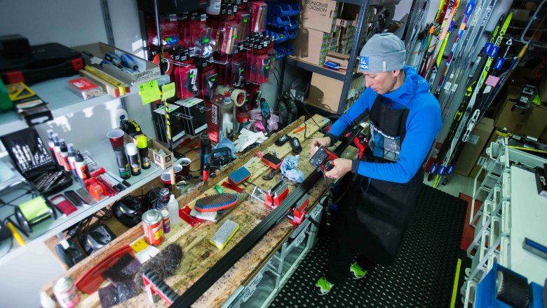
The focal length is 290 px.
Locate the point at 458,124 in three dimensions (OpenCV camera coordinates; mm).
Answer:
(2122, -338, 3383)

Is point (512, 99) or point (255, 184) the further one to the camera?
point (512, 99)

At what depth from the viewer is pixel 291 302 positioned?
2.19m

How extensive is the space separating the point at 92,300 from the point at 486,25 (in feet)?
13.6

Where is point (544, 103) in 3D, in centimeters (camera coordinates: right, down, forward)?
(290, -54, 315)

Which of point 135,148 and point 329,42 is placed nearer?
point 135,148

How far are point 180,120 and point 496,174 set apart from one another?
3.12m

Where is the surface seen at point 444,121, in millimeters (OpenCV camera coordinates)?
(2246, -424, 3875)

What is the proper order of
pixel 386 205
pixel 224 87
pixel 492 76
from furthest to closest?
pixel 492 76, pixel 224 87, pixel 386 205

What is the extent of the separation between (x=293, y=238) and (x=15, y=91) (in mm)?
1674

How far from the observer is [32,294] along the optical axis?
1.79 meters

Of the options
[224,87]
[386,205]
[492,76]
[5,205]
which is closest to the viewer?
[5,205]

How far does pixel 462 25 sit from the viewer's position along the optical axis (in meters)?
3.14

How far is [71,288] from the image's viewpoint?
1.15 meters

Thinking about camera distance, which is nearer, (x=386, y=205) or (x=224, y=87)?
(x=386, y=205)

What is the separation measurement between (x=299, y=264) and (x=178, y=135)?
1.44m

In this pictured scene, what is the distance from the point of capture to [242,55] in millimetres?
2482

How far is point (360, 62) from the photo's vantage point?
156 cm

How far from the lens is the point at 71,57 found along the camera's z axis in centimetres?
126

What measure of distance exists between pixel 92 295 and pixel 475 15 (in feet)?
13.1

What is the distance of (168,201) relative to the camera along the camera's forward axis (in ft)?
5.43

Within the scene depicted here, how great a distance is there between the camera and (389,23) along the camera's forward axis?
3.39 meters

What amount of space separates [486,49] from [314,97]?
179 centimetres
